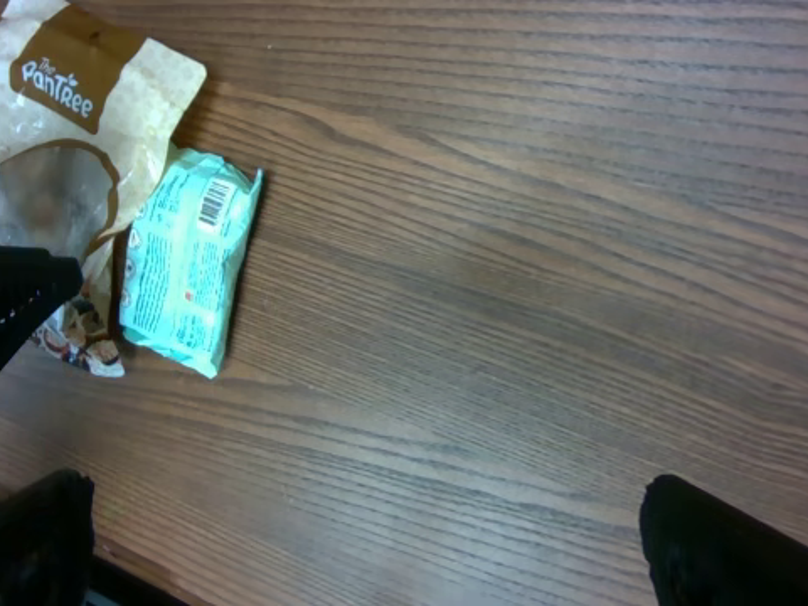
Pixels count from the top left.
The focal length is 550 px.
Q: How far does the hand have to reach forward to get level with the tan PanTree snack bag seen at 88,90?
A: Approximately 25.4cm
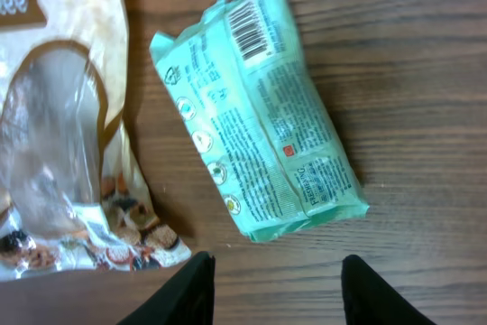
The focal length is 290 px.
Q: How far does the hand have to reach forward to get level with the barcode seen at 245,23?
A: Approximately 7.4cm
